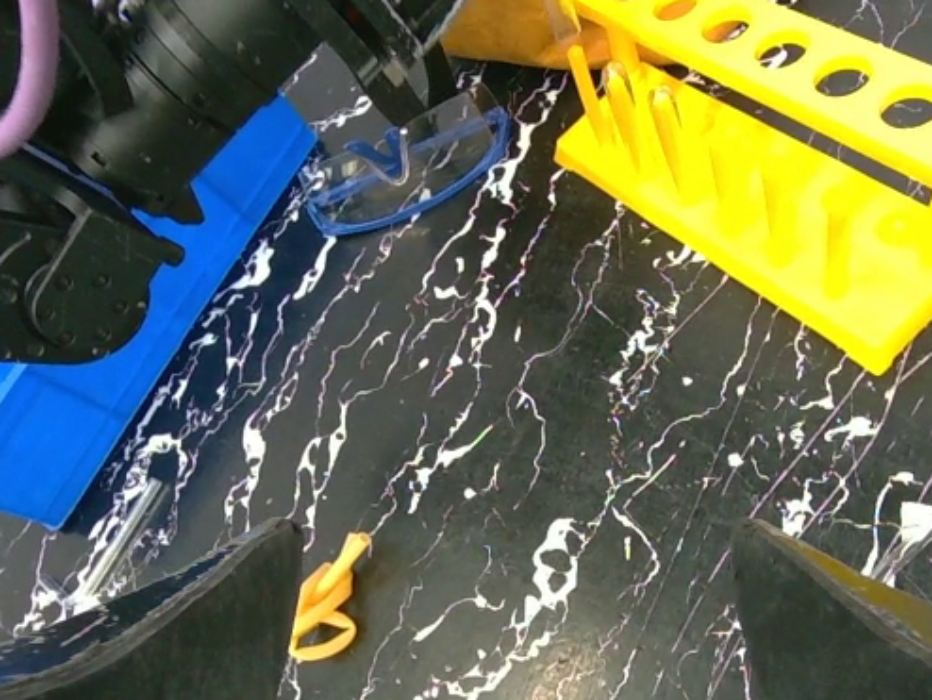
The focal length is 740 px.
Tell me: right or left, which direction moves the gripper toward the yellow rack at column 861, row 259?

Right.

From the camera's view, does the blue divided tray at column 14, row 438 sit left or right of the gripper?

Left.

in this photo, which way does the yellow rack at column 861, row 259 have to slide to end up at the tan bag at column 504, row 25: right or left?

Left.

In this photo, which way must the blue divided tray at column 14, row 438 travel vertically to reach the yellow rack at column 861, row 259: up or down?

Up.

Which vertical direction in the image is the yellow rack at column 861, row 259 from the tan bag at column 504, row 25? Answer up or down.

Down.

